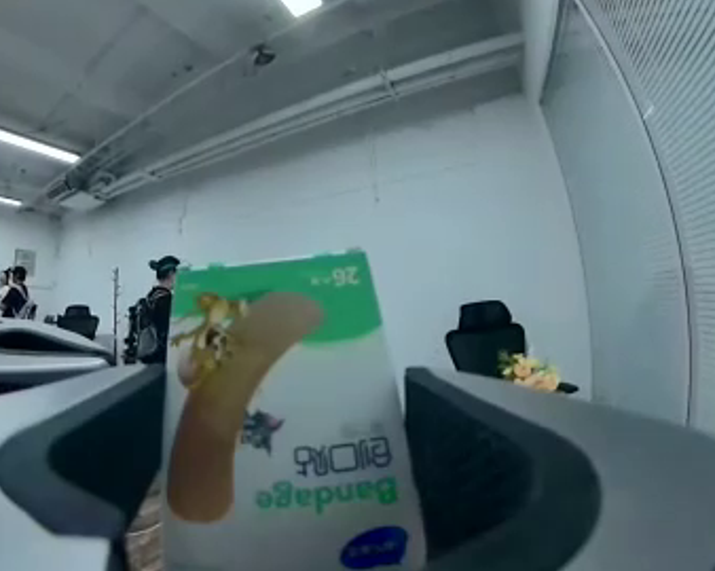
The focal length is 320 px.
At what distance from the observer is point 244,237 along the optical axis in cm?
317.1

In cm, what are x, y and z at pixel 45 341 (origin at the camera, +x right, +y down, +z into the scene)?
(-21.8, 5.4, 16.6)

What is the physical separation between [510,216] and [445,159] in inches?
27.02

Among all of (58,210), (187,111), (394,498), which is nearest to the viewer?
(394,498)

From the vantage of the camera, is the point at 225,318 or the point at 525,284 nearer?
the point at 225,318

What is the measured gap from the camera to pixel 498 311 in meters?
2.191

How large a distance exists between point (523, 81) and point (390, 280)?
1.919 metres

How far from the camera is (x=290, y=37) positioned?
2.209 m

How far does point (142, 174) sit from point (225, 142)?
1.356 meters

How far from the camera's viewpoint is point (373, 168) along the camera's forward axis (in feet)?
8.914

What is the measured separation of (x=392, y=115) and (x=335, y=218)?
3.573ft

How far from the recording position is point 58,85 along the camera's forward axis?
7.041 ft

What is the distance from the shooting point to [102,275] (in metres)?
4.166

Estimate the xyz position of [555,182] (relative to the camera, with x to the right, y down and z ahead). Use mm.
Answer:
(1471, -672, 2173)

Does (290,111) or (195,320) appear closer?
(195,320)

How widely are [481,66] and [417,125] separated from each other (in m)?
0.742

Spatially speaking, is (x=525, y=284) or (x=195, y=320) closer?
(x=195, y=320)

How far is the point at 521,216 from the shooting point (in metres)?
2.290

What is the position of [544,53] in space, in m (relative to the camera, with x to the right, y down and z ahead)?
(1.146, -1.221, 1.463)

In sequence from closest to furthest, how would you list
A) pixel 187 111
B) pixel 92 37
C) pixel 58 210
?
1. pixel 92 37
2. pixel 187 111
3. pixel 58 210

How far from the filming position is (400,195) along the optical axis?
2.632 meters

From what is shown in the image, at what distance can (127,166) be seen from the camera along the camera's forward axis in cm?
359.8

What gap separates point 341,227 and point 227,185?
5.041 ft
